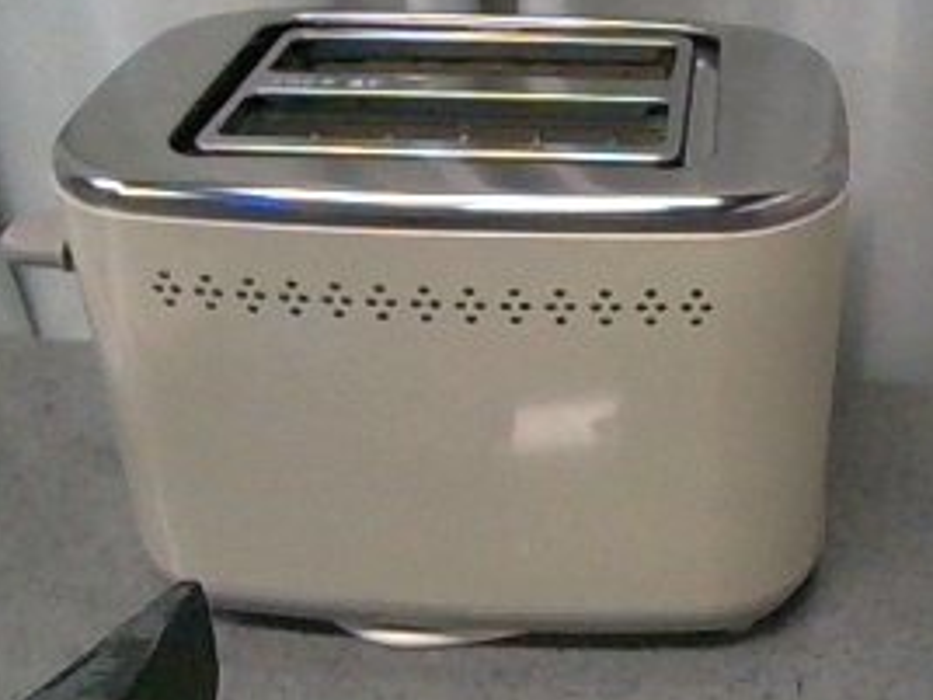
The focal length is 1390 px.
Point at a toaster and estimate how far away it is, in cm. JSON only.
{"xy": [468, 301], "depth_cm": 41.1}
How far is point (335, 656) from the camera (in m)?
0.49
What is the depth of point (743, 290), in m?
0.41
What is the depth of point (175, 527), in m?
0.48
